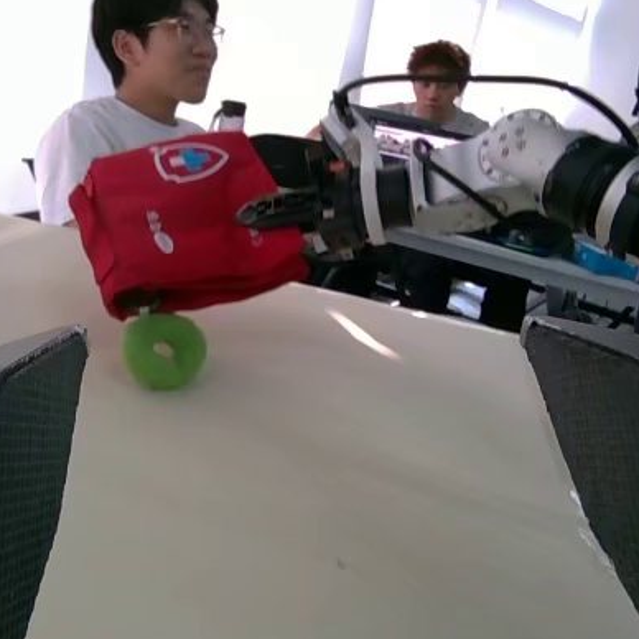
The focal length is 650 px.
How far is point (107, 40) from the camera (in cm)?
105.3
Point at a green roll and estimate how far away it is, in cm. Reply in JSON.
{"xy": [163, 349], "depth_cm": 45.1}
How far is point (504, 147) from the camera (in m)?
0.44
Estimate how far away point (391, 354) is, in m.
0.55
